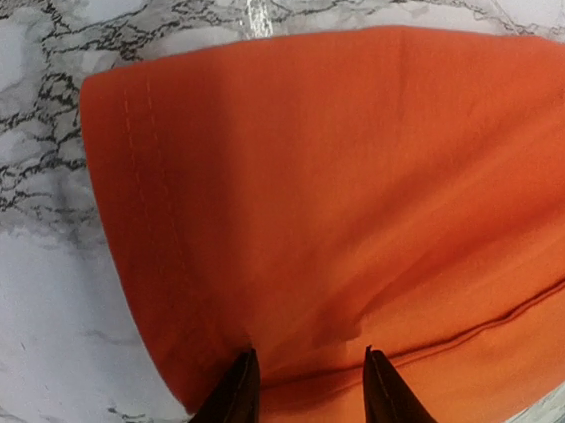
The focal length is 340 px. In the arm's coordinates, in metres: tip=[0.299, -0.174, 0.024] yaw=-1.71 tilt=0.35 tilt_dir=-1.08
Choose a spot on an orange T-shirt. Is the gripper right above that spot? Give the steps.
Orange T-shirt: pixel (400, 190)
Going straight down, the gripper lands at: (301, 344)
Error right in the image ≈ 0.033 m
Error up in the image ≈ 0.049 m
Image right, in the arm's axes = (cos(yaw), sin(yaw)) = (cos(-1.71), sin(-1.71)) = (-0.139, -0.990)
Image up, in the arm's axes = (-sin(yaw), cos(yaw)) = (0.990, -0.139)
Move = error right × image right + error up × image up = 0.033 × (-0.139, -0.990) + 0.049 × (0.990, -0.139) = (0.044, -0.039) m
Goal = tip + move = (0.299, -0.174) + (0.044, -0.039) = (0.343, -0.213) m
Distance to move = √(0.044² + (-0.039)²) = 0.059 m
Lined up (within 0.02 m)? 0.059 ≥ 0.02, so no
